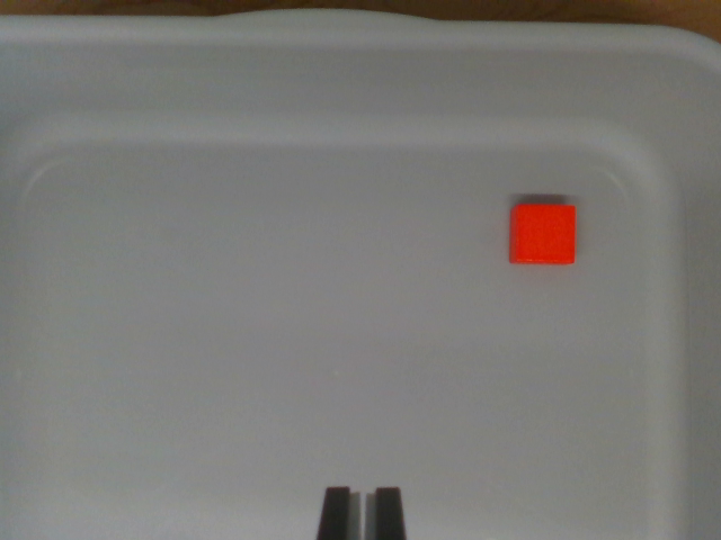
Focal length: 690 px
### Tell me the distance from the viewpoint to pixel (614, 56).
0.446 metres.

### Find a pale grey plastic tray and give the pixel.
(281, 338)

